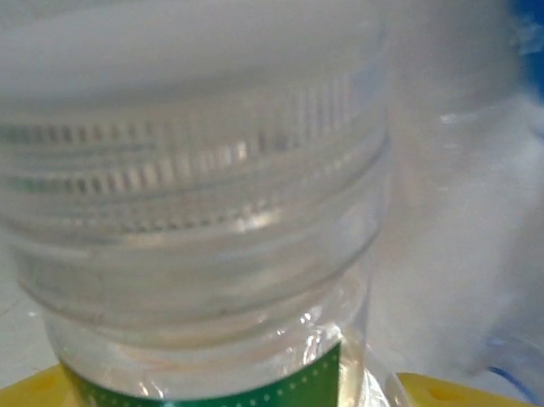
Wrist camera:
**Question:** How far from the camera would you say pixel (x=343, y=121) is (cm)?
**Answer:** 11.8 cm

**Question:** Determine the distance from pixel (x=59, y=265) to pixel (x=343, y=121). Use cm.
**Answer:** 7.9 cm

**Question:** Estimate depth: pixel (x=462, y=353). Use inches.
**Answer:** 7.2 in

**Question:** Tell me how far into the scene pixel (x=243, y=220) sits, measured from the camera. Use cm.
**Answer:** 11.1 cm

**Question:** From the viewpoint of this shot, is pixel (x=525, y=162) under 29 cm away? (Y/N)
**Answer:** Y

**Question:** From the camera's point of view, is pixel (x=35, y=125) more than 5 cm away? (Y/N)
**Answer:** Y

